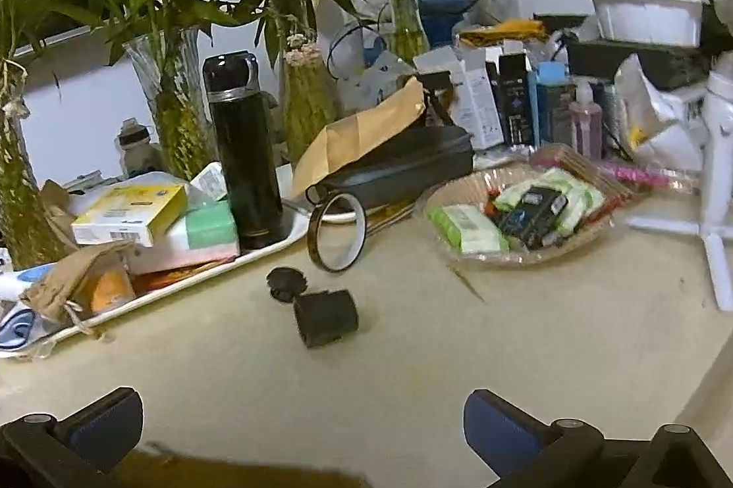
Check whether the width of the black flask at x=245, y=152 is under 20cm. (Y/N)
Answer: Y
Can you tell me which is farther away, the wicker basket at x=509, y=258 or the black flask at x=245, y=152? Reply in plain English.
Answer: In this photo, of the wicker basket at x=509, y=258 and the black flask at x=245, y=152, the more distant one is the black flask.
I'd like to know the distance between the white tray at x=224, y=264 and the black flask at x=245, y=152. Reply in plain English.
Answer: Measured in 3D, the distance from the white tray at x=224, y=264 to the black flask at x=245, y=152 is 13.3cm.
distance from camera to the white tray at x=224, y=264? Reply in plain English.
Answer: The estimated depth of the white tray at x=224, y=264 from the camera is 55.6cm.
